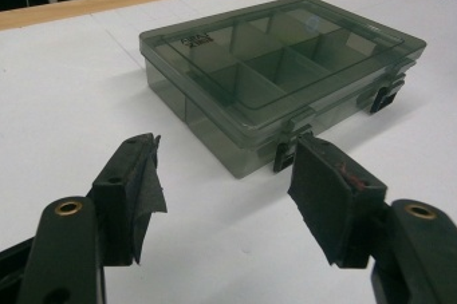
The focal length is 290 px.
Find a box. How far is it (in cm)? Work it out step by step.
Position in the image: (280, 68)
Edge pixels: (171, 110), (422, 52)
Apparent size = sqrt((422 - 171)^2 + (110 - 52)^2) = 258 px
Physical size: about 21.0 cm
Distance from the camera = focal length * physical size / apparent size = 290 * 21.0 / 258 = 23.6 cm
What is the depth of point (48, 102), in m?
0.238
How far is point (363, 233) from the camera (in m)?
0.073
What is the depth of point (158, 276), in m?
0.152
